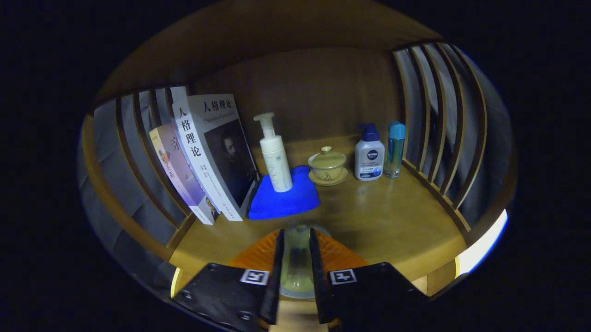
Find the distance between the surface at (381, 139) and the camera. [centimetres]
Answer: Around 33.9 centimetres.
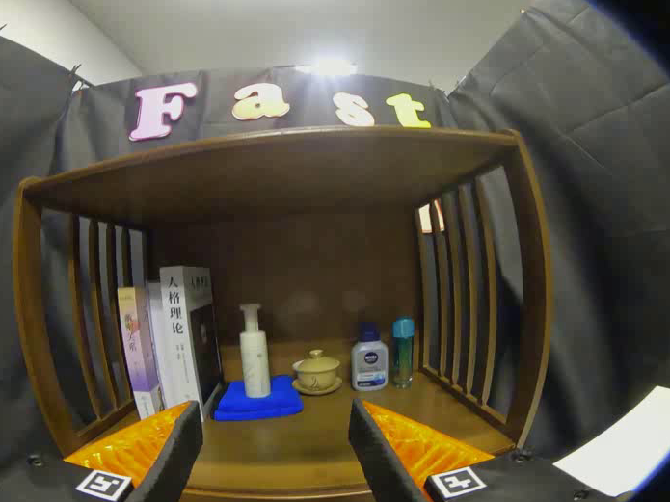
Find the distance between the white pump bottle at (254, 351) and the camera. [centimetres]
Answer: Around 45.4 centimetres.
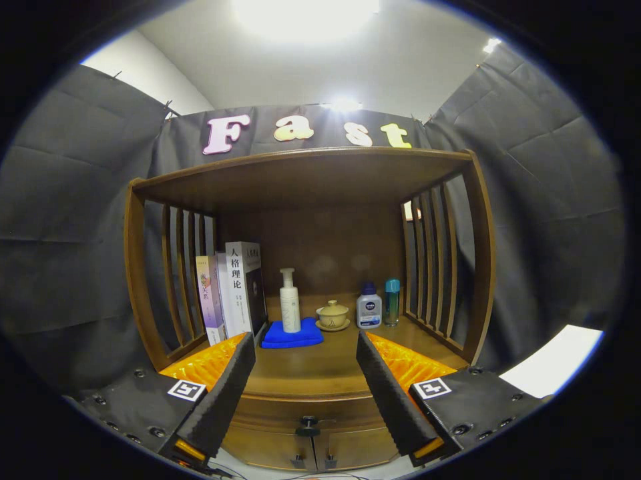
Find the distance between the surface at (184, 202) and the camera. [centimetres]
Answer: Around 38.5 centimetres.
